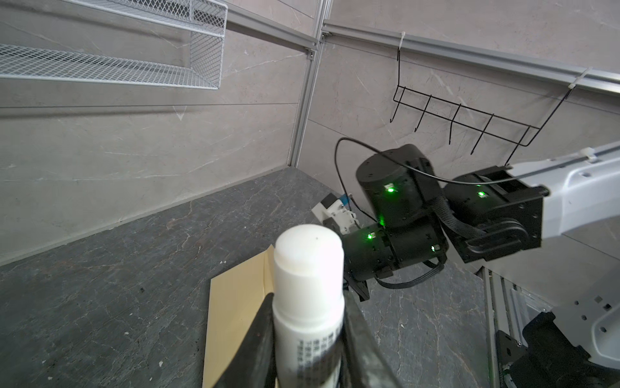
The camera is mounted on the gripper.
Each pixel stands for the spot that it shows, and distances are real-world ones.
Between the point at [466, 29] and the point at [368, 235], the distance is 58.2 cm.
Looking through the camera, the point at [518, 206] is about 19.6 cm away.
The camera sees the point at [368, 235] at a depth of 25.9 cm.
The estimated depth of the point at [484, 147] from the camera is 56.4 cm.
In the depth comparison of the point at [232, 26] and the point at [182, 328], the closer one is the point at [182, 328].
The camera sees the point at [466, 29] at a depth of 52.8 cm.
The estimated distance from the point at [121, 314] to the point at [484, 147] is 82.4 cm.
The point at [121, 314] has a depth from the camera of 32.7 cm.
